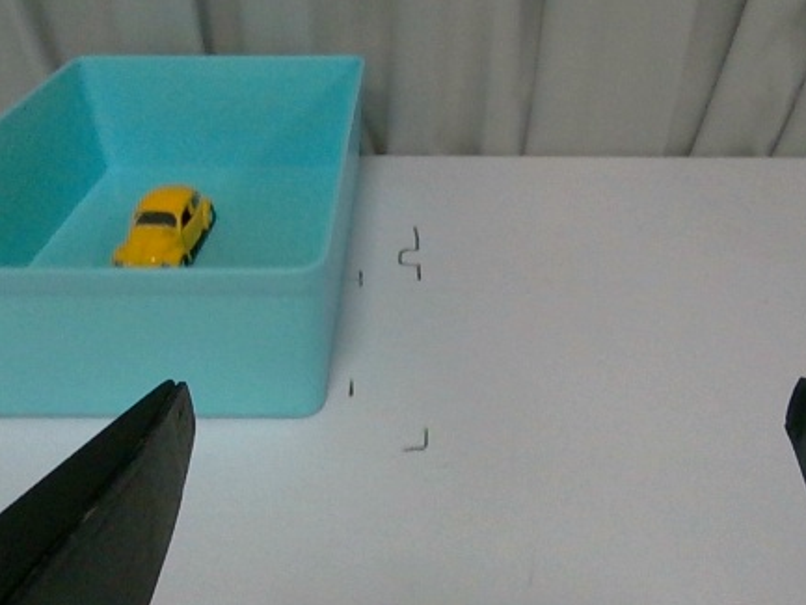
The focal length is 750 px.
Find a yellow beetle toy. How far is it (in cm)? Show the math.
Location: (164, 229)
Endpoints: (134, 216), (198, 249)
Size in pixels = √((198 − 134)² + (249 − 216)²) = 72 px
Physical size ≈ 5.0 cm
Depth = focal length × physical size / size in pixels = 750 × 5.0 / 72 = 52.1 cm
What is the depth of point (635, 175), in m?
0.683
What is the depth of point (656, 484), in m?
0.401
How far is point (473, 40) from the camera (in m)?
0.596
